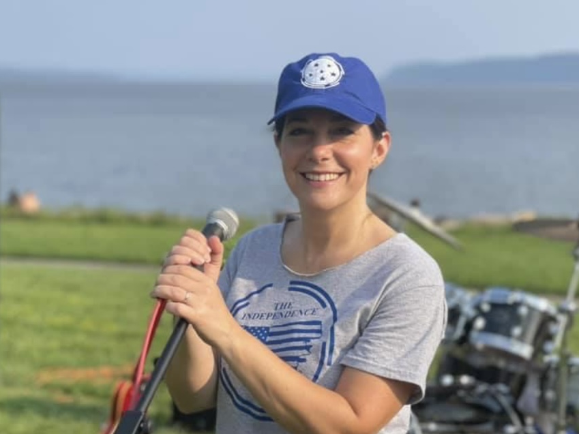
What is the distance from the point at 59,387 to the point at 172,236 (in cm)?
1112

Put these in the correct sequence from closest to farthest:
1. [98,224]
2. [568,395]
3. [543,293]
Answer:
[568,395]
[543,293]
[98,224]

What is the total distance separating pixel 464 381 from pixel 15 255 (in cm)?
1116

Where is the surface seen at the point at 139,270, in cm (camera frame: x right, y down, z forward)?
(-206, 73, 1532)

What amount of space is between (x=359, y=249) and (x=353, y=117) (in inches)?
12.1

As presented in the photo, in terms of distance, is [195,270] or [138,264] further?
[138,264]

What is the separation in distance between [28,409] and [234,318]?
5.86 meters

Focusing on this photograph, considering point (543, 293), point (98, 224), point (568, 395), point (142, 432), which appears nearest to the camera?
point (142, 432)

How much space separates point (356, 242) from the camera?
2.53 meters

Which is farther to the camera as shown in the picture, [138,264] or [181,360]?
[138,264]

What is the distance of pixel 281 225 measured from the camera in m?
2.75

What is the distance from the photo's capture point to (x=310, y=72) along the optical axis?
8.09ft

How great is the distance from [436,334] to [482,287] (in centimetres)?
1140

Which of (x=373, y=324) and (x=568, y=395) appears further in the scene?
(x=568, y=395)

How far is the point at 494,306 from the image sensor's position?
6756mm

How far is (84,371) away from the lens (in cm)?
927

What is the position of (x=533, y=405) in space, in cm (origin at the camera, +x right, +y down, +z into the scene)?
(141, 109, 643)

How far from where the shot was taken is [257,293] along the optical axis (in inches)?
101

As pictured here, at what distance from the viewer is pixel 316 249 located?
255cm

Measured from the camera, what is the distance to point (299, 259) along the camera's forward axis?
2.57 metres

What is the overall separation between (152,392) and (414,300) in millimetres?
649

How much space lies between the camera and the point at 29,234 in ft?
62.3

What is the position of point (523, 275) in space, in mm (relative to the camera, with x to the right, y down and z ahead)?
(3158, 792, 15044)
